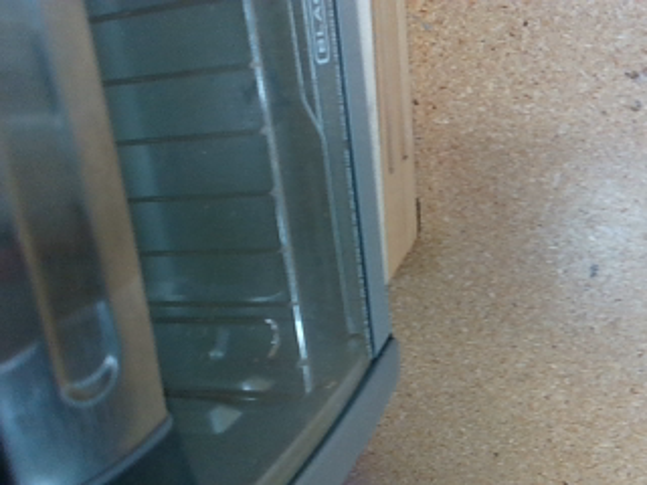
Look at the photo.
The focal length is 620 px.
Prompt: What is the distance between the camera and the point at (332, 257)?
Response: about 22.5 cm

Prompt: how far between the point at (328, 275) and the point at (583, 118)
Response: about 13.7 cm

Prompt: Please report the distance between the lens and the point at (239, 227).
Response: about 19.1 cm

